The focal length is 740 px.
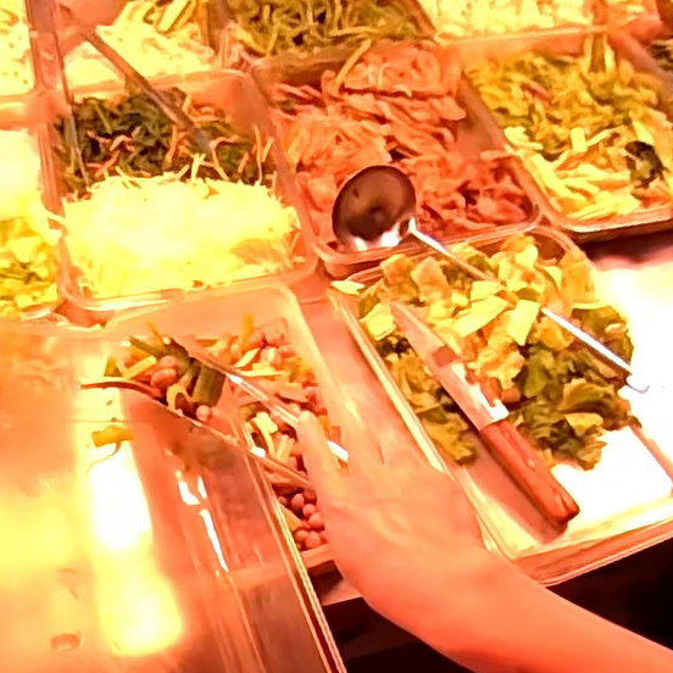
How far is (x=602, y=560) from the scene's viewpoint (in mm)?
561

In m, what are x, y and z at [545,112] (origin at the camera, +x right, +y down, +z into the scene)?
(0.248, -0.261, 0.954)

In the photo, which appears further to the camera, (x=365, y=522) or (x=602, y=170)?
(x=602, y=170)

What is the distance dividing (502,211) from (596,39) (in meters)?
0.34

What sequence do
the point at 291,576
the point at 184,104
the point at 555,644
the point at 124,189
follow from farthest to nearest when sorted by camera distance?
the point at 184,104, the point at 124,189, the point at 291,576, the point at 555,644

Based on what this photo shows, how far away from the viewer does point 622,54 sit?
100.8cm

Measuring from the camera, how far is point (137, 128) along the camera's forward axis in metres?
0.87

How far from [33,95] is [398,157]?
42.7 centimetres

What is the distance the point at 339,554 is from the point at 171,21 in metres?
0.87

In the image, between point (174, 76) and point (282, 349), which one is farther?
point (174, 76)

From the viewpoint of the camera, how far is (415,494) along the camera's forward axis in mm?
400

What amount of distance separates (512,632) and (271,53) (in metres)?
0.81

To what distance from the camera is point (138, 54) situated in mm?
958

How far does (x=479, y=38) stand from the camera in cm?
102.2

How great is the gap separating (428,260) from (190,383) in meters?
0.30

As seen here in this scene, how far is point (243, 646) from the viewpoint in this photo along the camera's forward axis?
0.45 metres

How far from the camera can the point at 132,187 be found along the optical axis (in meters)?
0.81

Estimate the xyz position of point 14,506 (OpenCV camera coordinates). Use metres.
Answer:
(-0.287, 0.150, 0.627)

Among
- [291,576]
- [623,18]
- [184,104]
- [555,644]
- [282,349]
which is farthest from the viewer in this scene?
[623,18]

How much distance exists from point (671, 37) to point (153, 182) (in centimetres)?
67.6

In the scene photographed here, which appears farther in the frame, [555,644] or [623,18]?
[623,18]

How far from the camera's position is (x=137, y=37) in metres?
0.98

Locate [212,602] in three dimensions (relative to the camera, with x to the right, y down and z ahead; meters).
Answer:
(-0.083, 0.179, 0.473)
